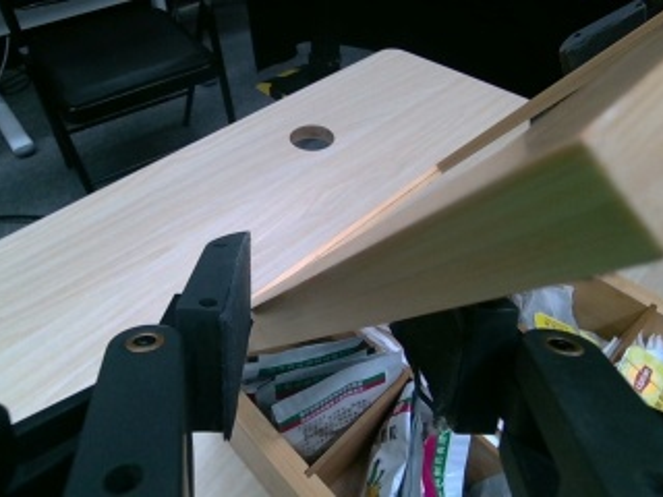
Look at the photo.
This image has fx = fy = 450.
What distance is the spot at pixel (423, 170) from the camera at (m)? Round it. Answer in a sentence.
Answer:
The depth of the spot at pixel (423, 170) is 0.47 meters.
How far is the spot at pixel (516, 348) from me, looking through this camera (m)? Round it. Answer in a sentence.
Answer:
The range from the camera to the spot at pixel (516, 348) is 0.08 meters.
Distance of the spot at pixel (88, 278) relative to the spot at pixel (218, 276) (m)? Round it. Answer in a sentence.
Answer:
The vector from the spot at pixel (218, 276) to the spot at pixel (88, 278) has a length of 0.32 meters.
